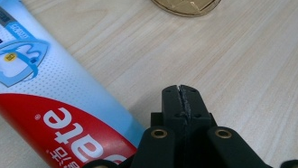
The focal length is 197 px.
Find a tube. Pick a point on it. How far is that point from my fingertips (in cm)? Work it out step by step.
Where the fingertips would meet: at (178, 101), depth ≈ 11.4 cm
Tube: at (38, 97), depth ≈ 8.8 cm
Ahead = object depth − fingertip depth = 8.8 − 11.4 = -2.6 cm
Right of the fingertips ≈ -6.5 cm
Down from the fingertips ≈ -0.3 cm
Total distance = √(ahead² + right² + down²) = √((-2.6)² + (-6.5)² + (-0.3)²) = 7.0 cm
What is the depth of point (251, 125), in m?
0.133
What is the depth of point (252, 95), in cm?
14.3
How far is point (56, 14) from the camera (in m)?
0.140
